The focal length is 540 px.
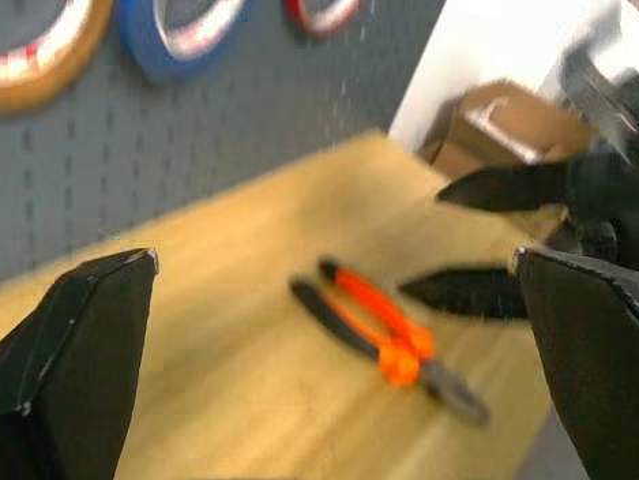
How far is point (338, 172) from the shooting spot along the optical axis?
513mm

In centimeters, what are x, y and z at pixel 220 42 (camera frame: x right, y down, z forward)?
(-6.0, -11.9, 31.8)

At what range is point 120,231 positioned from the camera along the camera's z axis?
1.199 feet

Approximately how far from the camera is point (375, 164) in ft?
1.79

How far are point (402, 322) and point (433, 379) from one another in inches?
1.86

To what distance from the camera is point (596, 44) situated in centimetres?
17.5

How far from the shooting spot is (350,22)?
1.370 feet

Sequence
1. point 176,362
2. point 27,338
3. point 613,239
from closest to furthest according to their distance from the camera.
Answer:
point 27,338 < point 613,239 < point 176,362

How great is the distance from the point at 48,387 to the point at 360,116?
508 mm

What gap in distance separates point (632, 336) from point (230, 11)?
29.2 cm

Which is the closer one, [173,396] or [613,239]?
[613,239]

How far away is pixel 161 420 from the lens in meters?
0.30

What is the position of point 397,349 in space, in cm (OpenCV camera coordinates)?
(5.2, 7.4, 37.1)

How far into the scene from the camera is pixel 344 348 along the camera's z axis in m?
0.37

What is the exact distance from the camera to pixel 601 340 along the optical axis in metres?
0.08

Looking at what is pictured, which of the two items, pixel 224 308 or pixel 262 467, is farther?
pixel 224 308

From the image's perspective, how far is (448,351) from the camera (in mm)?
402

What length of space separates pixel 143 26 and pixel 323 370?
23.2 centimetres

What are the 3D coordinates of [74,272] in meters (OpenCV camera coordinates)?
(-0.038, 0.005, 0.082)

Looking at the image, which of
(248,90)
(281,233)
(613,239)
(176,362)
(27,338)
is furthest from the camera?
(281,233)

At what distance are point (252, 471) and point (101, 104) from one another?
21.6 cm

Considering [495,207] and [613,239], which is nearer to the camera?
[613,239]

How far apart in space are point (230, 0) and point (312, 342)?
0.22 m
